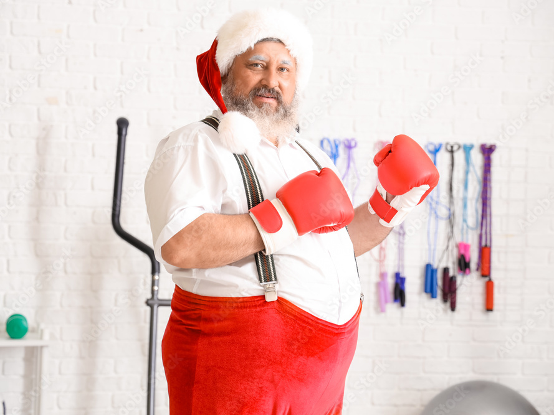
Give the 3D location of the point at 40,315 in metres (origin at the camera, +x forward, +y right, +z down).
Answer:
(2.36, -1.14, 0.52)

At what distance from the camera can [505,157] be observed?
2544 millimetres

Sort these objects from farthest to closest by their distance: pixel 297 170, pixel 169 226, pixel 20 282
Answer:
pixel 20 282 > pixel 297 170 > pixel 169 226

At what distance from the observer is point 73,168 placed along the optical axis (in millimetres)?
2357

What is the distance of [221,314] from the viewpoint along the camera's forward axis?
3.75ft

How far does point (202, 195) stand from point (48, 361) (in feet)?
5.61

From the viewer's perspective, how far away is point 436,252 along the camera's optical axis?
252 centimetres

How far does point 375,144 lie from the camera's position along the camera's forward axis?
2.49m

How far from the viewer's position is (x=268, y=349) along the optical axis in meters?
1.13

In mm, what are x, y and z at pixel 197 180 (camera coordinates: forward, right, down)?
(1150, -186, -63)

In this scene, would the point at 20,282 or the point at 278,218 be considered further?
the point at 20,282

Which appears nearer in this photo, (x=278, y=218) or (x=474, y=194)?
(x=278, y=218)

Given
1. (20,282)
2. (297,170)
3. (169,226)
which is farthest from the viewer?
(20,282)

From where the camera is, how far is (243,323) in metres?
1.13

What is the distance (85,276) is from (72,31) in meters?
1.19

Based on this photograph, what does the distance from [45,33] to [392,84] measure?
172cm

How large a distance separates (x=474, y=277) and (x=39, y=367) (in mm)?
2189

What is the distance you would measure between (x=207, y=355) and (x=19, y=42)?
77.3 inches

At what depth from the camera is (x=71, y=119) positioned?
2.36 metres

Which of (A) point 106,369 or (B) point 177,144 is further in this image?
(A) point 106,369

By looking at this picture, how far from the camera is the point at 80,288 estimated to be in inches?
93.6

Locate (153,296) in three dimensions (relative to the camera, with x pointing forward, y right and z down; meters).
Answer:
(2.13, -0.54, 0.39)

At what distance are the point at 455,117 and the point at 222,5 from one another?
51.5 inches
